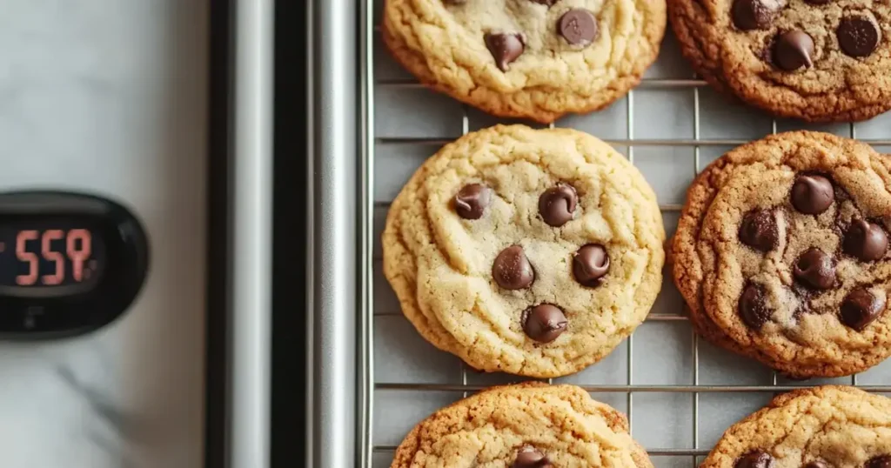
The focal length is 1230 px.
Question: From this vantage point, how far off is the chocolate chip cookie @ x=526, y=249?
Answer: 35.5 centimetres

Question: Could a parallel gripper set to 4 centimetres close around the chocolate chip cookie @ x=526, y=249?
Answer: nope

